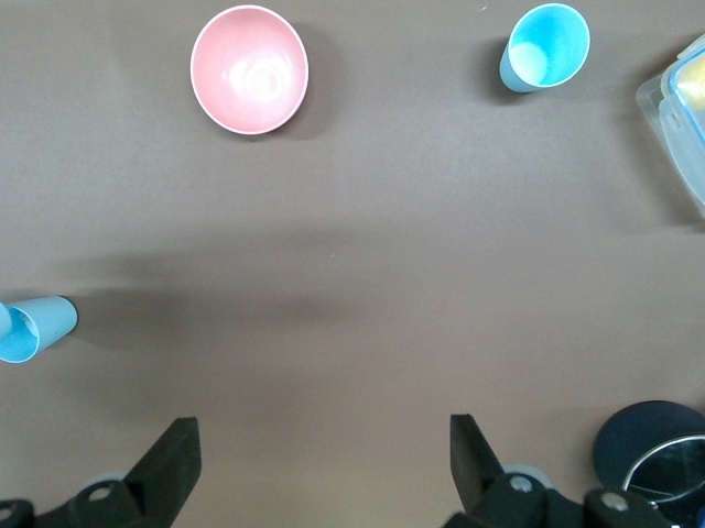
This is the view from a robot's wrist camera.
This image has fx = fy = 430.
Input: Is the point at 45,317 less than 1300 mm out from the lens?
Output: yes
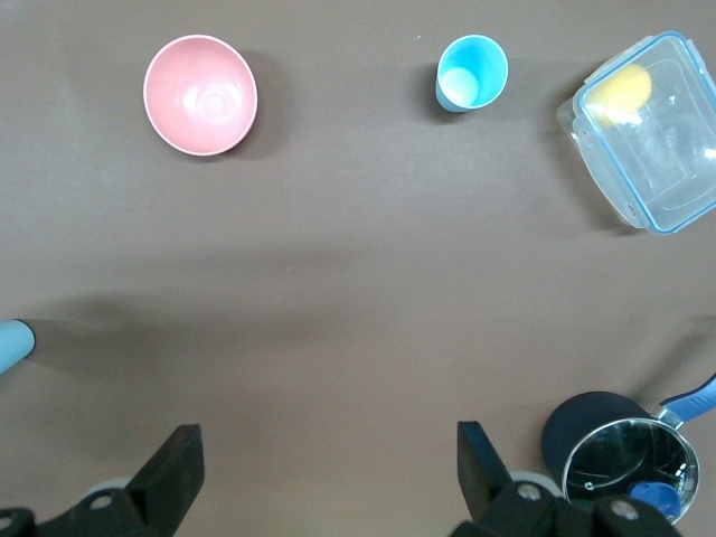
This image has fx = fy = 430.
Input: Is the point at 167,41 less than 300 mm out from the lens?
Output: no
